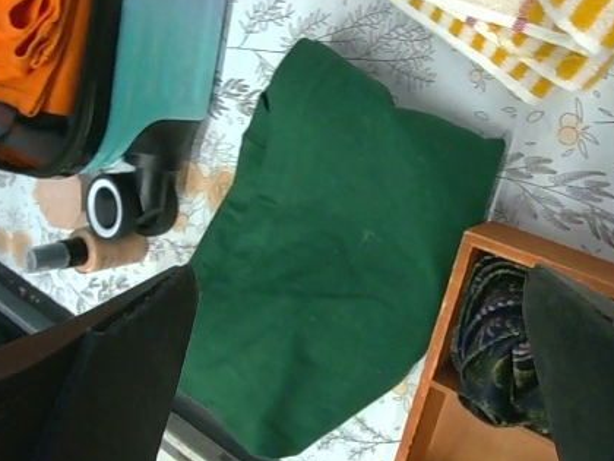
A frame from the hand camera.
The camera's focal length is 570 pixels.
Query: If the robot moves its gripper to the left, does the gripper head away from the black caster wheel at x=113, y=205? True or false?
Result: false
Query: Quick check: if the gripper pushes 10 centimetres straight ahead, do the fingertips go beyond the black caster wheel? True or false?
Result: false
